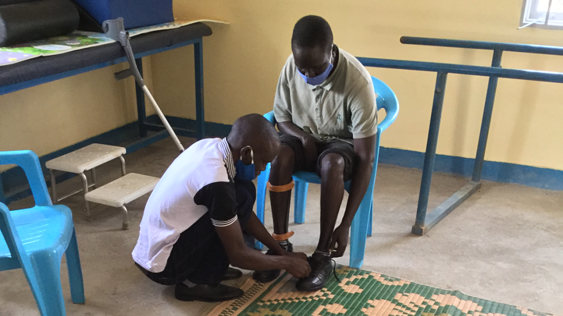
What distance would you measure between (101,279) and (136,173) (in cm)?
85

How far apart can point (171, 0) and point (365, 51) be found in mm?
1317

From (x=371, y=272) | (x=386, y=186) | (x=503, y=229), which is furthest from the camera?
(x=386, y=186)

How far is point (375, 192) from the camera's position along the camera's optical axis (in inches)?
125

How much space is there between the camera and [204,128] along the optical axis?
12.4ft

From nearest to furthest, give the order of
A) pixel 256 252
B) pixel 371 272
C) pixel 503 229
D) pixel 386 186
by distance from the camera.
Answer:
pixel 256 252 → pixel 371 272 → pixel 503 229 → pixel 386 186

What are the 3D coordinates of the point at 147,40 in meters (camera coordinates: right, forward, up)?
(-0.77, 2.97, 0.67)

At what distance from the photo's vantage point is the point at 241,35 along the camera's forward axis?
3.73 m

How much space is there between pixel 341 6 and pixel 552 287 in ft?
6.95

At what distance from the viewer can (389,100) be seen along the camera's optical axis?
2.49 meters

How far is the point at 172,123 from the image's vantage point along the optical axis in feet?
13.6

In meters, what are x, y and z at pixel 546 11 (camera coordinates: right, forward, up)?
(1.56, 3.04, 0.87)

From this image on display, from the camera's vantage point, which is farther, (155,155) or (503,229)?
(155,155)

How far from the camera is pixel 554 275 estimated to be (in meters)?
2.32

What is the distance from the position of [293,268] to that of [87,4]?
1.98m

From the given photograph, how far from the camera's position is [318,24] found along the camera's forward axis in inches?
77.9

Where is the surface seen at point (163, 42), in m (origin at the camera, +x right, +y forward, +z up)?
(-0.71, 3.10, 0.69)

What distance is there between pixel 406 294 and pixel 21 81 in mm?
1880

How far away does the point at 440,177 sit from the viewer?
3.42 m

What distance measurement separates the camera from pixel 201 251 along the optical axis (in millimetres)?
2020

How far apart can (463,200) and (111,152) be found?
206 centimetres

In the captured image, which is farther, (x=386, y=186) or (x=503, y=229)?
(x=386, y=186)

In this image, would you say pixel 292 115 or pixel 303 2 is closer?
pixel 292 115
